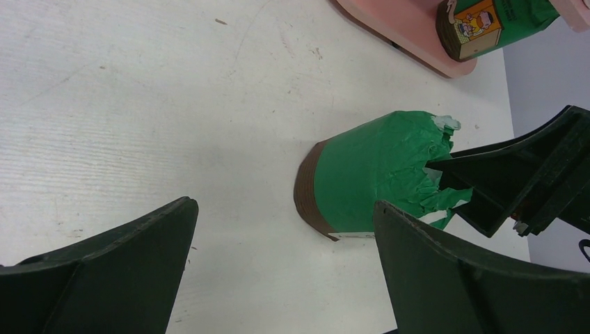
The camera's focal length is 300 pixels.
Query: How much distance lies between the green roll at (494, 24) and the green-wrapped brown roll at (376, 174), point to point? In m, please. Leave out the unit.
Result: 0.377
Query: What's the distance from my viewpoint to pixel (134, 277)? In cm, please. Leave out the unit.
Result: 9.3
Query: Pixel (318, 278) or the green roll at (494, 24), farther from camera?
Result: green roll at (494, 24)
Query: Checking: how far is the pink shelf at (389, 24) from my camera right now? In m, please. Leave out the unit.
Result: 0.423
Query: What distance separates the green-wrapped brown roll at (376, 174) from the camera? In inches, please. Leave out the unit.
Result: 9.2
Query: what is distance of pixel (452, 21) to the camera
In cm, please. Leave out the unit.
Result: 47.2
